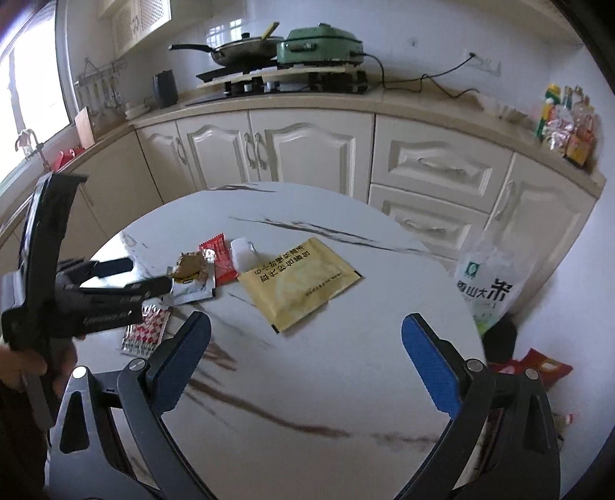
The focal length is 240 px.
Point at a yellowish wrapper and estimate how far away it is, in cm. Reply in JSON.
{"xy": [289, 287], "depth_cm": 22.8}
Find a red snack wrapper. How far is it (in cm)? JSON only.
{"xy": [225, 269], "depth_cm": 25.2}
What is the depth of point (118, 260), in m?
0.199
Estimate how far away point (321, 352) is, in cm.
18.7
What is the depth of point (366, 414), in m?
0.145
